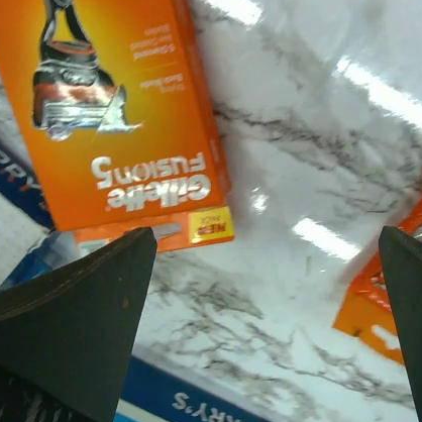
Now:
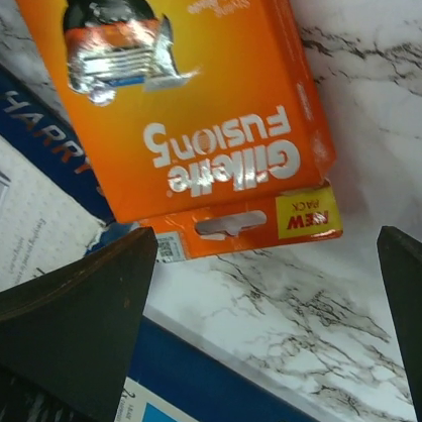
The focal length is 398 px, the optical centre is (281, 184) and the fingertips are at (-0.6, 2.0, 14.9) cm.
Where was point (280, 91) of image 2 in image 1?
[199, 143]
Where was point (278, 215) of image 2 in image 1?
[190, 225]
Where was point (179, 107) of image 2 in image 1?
[123, 147]
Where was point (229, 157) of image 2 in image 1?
[159, 184]
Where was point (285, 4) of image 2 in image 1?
[205, 89]
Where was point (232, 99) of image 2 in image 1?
[165, 145]
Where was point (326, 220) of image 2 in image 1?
[224, 229]
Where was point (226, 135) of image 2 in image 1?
[159, 169]
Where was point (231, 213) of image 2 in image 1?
[154, 224]
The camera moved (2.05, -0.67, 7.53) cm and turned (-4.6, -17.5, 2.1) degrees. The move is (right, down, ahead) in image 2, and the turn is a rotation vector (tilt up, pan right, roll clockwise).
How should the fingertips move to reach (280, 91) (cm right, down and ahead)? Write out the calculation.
Same point in image 1: (199, 143)
Lens distortion: small
With the camera's turn undone = (199, 143) rotated by (4.6, 17.5, -2.1) degrees = (320, 112)
Disparity in x = 320 - 280 = 40 px
Pixels from centre = 320 - 281 = 39 px
Depth = (focal length · move right - pixels from centre · move ahead) / disparity = (398 · 2.05 - 39 · 7.53) / 40 = (815.9 - 293.67) / 40 = 522.23 / 40 = 13.1 cm
Right of the camera = (x - centre x) · depth / focal length = (280 - 281) · 13.1 / 398 = 0.0 cm
Down from the camera = (y - centre y) · depth / focal length = (91 - 184) · 13.1 / 398 = -3.1 cm
From the fingertips = (right, down, depth) - fingertips = (0.0, -3.1, 13.1) - (-0.6, 2.0, 14.9) = (0.6, -5.1, -1.8) cm
Between the fingers? no
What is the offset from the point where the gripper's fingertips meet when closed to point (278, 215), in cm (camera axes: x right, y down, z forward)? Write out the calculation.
Same point in image 1: (190, 225)
Lens distortion: small
With the camera's turn undone = (190, 225) rotated by (4.6, 17.5, -2.1) degrees = (314, 193)
Disparity in x = 314 - 278 = 36 px
Pixels from centre = 314 - 281 = 33 px
Depth = (focal length · move right - pixels from centre · move ahead) / disparity = (398 · 2.05 - 33 · 7.53) / 36 = (815.9 - 248.49) / 36 = 567.41 / 36 = 15.8 cm
Right of the camera = (x - centre x) · depth / focal length = (278 - 281) · 15.8 / 398 = -0.1 cm
Down from the camera = (y - centre y) · depth / focal length = (215 - 184) · 15.8 / 398 = 1.2 cm
From the fingertips = (right, down, depth) - fingertips = (-0.1, 1.2, 15.8) - (-0.6, 2.0, 14.9) = (0.5, -0.8, 0.9) cm
Between the fingers? maybe
